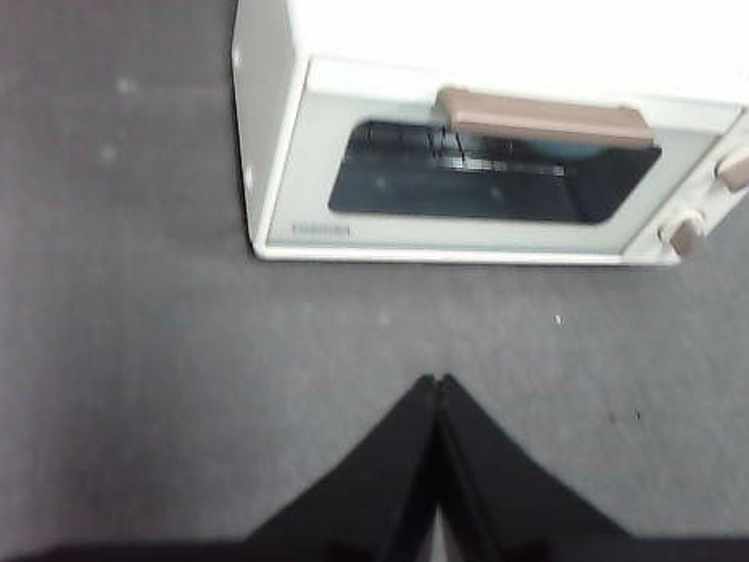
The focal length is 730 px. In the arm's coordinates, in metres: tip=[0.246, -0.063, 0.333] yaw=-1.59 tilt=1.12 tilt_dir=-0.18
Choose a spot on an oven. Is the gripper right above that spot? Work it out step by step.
Oven: at (503, 108)
Going straight down, the gripper lands: below the image
Offset right in the image ≈ 0.079 m
Offset up in the image ≈ 0.275 m
Image right, in the arm's axes = (cos(yaw), sin(yaw)) = (cos(-1.59), sin(-1.59)) = (-0.019, -1.000)
Image up, in the arm's axes = (-sin(yaw), cos(yaw)) = (1.000, -0.019)
Move = offset right * image right + offset up * image up = 0.079 * (-0.019, -1.000) + 0.275 * (1.000, -0.019) = (0.273, -0.084) m
Goal = tip + move = (0.246, -0.063) + (0.273, -0.084) = (0.519, -0.147) m
Length of the move = sqrt(0.273^2 + (-0.084)^2) = 0.286 m
Lined up (within 0.02 m)? 0.286 >= 0.02, so no
